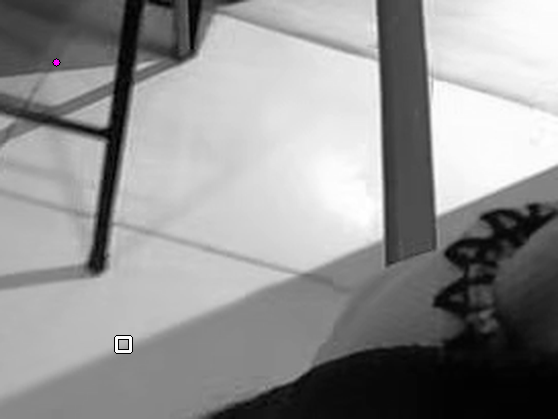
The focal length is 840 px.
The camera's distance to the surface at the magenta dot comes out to 123 centimetres.
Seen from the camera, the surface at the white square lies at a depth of 96 centimetres.
